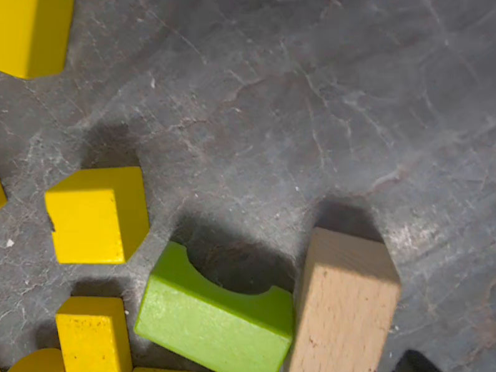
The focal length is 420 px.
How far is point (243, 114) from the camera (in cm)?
17.1
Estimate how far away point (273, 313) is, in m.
0.166
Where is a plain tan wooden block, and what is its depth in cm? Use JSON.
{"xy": [339, 328], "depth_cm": 14.9}
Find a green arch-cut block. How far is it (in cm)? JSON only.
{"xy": [212, 318], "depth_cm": 16.1}
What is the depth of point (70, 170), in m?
0.197
